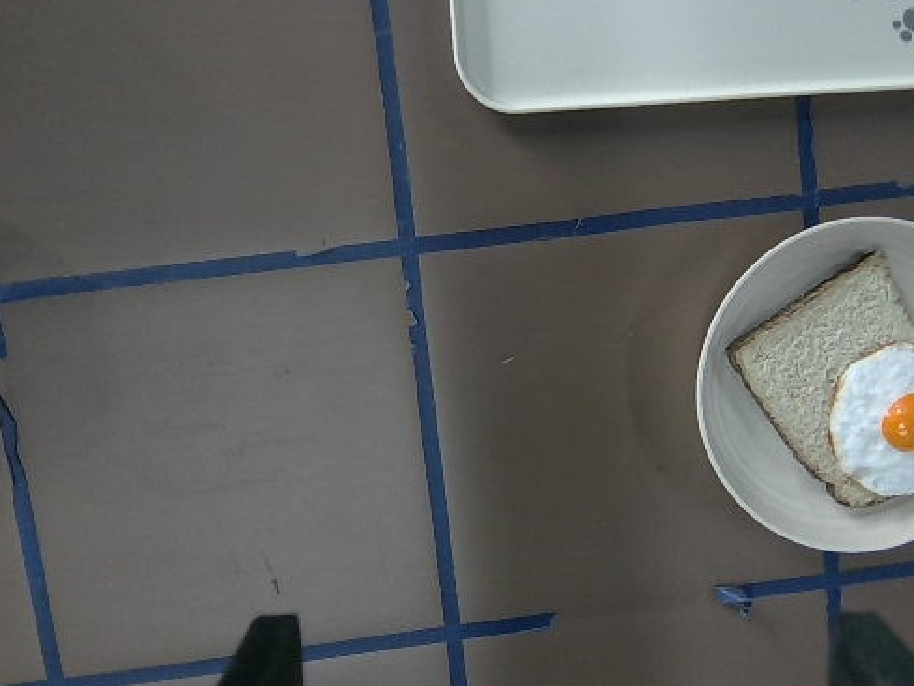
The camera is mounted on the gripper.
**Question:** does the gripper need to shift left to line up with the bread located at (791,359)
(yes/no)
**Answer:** no

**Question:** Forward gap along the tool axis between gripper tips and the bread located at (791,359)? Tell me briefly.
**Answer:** Estimated 0.351 meters.

